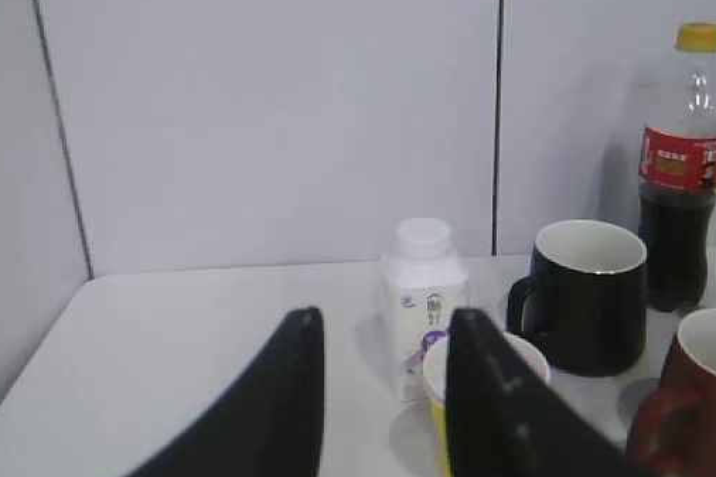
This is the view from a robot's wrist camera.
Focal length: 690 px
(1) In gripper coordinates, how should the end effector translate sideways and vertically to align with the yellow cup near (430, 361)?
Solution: Right 3.5cm / down 18.5cm.
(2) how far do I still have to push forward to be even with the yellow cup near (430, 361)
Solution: About 25.7cm.
